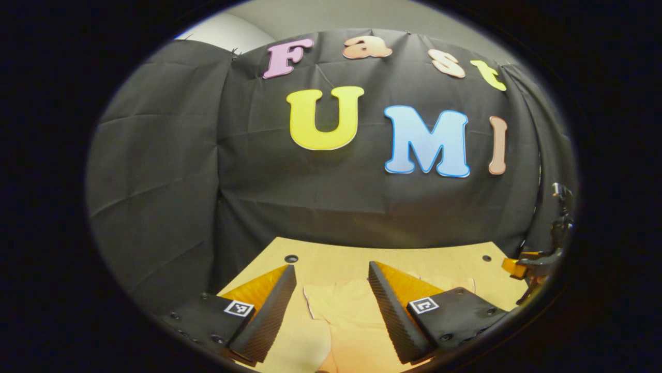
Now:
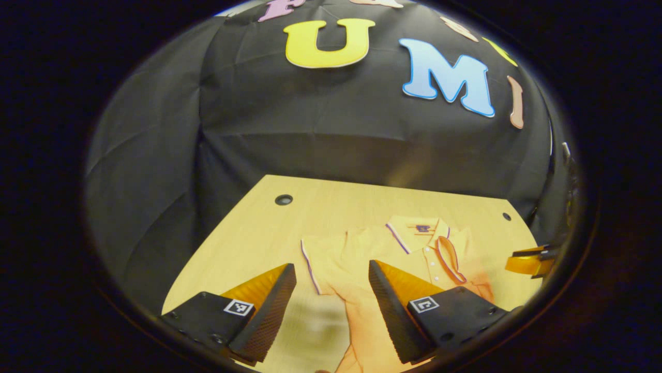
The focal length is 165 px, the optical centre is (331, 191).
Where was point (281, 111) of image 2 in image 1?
[289, 187]
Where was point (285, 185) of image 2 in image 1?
[292, 247]
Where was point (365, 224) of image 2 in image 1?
[351, 278]
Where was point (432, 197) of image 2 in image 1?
[411, 254]
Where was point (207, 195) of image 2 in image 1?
[225, 244]
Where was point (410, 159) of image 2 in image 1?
[391, 225]
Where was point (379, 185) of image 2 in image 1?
[368, 247]
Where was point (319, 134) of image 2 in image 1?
[319, 209]
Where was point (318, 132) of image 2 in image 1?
[318, 207]
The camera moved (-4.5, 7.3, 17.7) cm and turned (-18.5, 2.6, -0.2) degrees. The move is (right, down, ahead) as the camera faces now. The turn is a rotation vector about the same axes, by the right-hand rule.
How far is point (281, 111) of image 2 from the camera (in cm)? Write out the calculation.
Same point in image 1: (289, 187)
Lens distortion: too large to triangulate
Depth by eye ≈ 50.8 cm
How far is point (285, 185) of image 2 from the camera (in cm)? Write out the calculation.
Same point in image 1: (292, 247)
Lens distortion: too large to triangulate
Depth by eye ≈ 57.3 cm
